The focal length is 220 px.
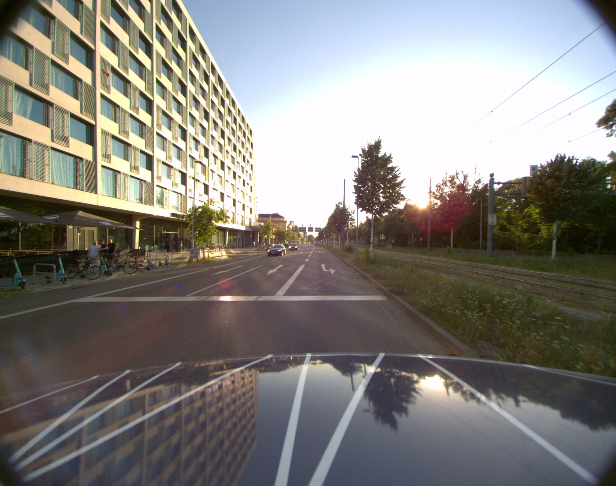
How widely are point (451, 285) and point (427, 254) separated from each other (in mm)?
19469

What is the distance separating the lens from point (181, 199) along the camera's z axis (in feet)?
89.3

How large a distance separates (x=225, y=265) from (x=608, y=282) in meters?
20.5

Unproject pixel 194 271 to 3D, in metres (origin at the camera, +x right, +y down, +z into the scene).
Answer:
(-7.33, 1.67, 13.84)

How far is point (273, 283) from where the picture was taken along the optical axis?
8980 millimetres

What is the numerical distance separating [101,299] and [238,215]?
1649 inches

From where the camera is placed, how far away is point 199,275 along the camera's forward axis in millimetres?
12152

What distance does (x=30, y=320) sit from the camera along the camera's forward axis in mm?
5172

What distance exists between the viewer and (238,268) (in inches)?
581

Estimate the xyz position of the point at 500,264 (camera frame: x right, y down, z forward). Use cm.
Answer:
(1270, 130, 1432)

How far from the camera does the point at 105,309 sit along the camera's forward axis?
5.91m

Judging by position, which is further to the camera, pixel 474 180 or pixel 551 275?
pixel 474 180

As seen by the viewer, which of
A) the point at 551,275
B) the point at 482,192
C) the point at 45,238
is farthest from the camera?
the point at 482,192

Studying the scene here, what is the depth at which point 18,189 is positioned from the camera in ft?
40.2

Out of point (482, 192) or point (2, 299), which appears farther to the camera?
point (482, 192)

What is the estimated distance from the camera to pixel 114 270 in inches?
460

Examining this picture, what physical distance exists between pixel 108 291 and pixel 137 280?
271 centimetres

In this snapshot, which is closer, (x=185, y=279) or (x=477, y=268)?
(x=185, y=279)

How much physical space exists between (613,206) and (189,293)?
112 ft

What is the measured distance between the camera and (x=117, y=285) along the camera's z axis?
964 cm

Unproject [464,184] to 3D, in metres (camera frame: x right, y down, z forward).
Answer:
(31.13, -12.20, 43.32)

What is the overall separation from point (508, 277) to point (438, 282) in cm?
557

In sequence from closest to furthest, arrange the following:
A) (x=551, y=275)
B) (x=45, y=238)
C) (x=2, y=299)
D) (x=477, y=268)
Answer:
1. (x=2, y=299)
2. (x=551, y=275)
3. (x=477, y=268)
4. (x=45, y=238)
